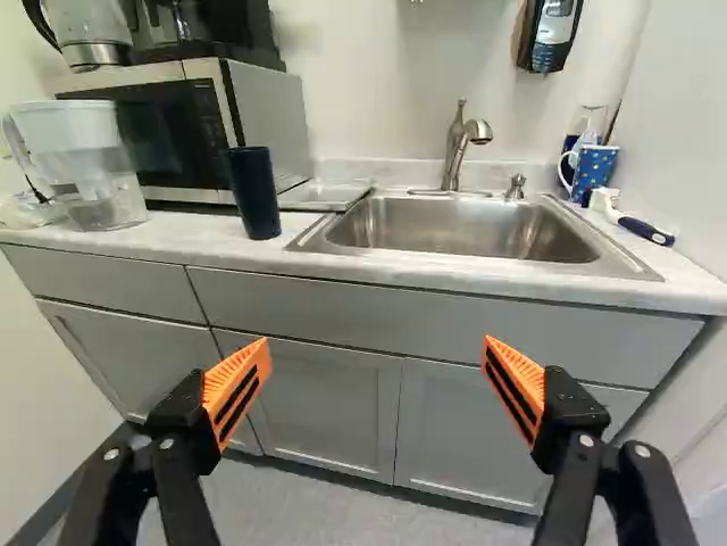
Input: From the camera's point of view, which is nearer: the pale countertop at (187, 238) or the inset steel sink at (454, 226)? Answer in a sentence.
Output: Of the two, the pale countertop at (187, 238) and the inset steel sink at (454, 226), the one nearest the camera is the pale countertop.
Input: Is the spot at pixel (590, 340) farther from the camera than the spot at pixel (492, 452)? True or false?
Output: false
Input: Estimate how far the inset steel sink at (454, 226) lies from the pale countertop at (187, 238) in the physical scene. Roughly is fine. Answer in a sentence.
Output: The distance separating the pale countertop at (187, 238) and the inset steel sink at (454, 226) is roughly 71 centimetres.
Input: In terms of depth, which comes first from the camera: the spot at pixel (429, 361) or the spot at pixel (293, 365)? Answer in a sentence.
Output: Between the spot at pixel (429, 361) and the spot at pixel (293, 365), the one closer to the camera is the spot at pixel (429, 361).
